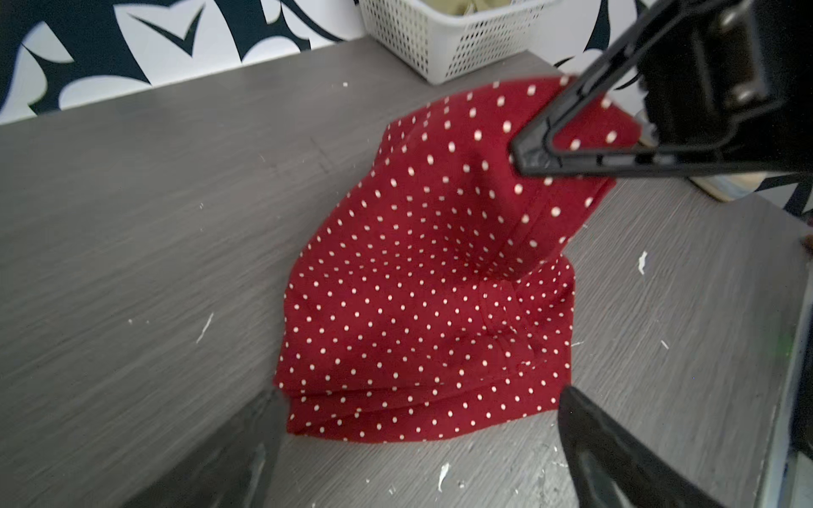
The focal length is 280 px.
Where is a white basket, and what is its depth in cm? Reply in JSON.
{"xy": [447, 45], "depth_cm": 39.2}
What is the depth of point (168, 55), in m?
0.390
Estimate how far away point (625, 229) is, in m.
0.354
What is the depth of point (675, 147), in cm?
9.9
